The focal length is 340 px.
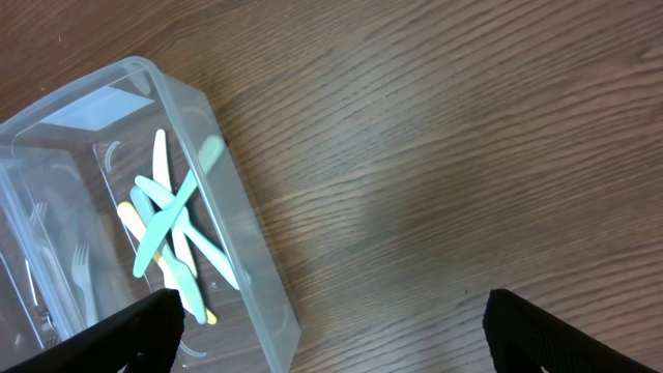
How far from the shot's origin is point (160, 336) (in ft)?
0.275

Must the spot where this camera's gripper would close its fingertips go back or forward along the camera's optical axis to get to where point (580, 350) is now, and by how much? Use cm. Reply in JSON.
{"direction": "back", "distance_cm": 3.4}

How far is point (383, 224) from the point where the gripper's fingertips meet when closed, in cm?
25.6

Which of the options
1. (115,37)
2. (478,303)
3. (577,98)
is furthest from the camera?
(115,37)

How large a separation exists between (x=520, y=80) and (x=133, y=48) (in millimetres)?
408

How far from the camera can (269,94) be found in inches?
13.88

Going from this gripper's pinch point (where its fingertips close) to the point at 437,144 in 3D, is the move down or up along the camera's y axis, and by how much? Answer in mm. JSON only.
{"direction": "up", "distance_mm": 74}

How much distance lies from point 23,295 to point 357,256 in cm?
44.5

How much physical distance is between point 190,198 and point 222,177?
89 mm

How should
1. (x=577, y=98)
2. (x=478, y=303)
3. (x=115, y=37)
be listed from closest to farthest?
1. (x=577, y=98)
2. (x=478, y=303)
3. (x=115, y=37)

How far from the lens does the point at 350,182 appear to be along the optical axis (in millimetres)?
346

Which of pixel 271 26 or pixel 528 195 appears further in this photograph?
pixel 271 26

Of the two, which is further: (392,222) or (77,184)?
(77,184)

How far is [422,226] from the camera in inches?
13.30

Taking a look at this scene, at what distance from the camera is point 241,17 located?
0.350 meters

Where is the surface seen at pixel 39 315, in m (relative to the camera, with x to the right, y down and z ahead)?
(-0.377, 0.170, 0.435)

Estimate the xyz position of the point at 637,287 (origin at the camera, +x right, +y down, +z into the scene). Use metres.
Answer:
(0.285, 0.094, 0.308)

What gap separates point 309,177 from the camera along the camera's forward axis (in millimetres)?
354

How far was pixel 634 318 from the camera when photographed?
12.23 inches

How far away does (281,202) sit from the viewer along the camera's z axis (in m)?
0.362

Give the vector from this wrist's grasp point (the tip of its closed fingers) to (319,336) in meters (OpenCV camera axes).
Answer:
(-0.010, 0.132, 0.275)

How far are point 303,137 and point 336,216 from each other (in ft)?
0.292

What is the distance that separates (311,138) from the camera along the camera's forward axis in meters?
0.349

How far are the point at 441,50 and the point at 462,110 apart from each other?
6.0 centimetres

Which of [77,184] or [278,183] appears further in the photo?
[77,184]

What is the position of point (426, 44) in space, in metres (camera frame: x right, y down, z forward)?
(0.093, -0.135, 0.320)

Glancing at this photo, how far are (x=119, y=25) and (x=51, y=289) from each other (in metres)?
0.286
